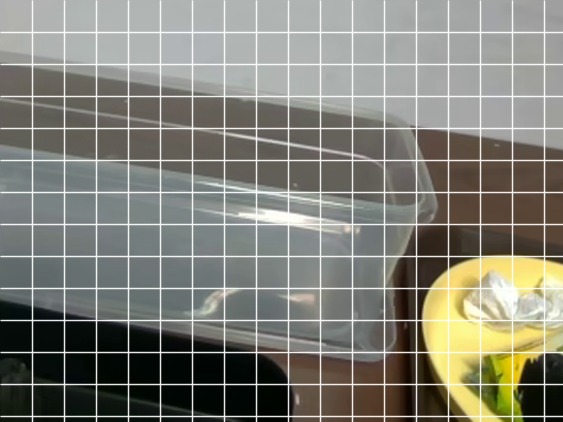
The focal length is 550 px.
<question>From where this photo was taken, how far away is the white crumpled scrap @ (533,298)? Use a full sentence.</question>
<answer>The scene depth at the white crumpled scrap @ (533,298) is 34.8 centimetres.</answer>
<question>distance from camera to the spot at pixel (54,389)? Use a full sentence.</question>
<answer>In this image, the depth of the spot at pixel (54,389) is roughly 27.0 centimetres.</answer>
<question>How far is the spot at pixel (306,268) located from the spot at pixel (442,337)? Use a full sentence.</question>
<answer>Taking depth into account, the spot at pixel (306,268) and the spot at pixel (442,337) are 10.3 centimetres apart.</answer>
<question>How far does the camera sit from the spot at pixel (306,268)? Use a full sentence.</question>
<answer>The estimated depth of the spot at pixel (306,268) from the camera is 29.3 centimetres.</answer>
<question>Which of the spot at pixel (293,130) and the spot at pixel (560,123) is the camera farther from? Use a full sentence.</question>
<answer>Of the spot at pixel (293,130) and the spot at pixel (560,123), the one with the larger depth is the spot at pixel (560,123).</answer>
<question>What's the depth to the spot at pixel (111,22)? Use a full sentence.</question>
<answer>The range from the camera to the spot at pixel (111,22) is 55.8 centimetres.</answer>
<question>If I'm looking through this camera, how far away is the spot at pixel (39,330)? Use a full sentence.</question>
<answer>The camera sees the spot at pixel (39,330) at a depth of 26.1 centimetres.</answer>
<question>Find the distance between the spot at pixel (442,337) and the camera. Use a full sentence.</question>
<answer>In camera coordinates, the spot at pixel (442,337) has a depth of 33.1 centimetres.</answer>
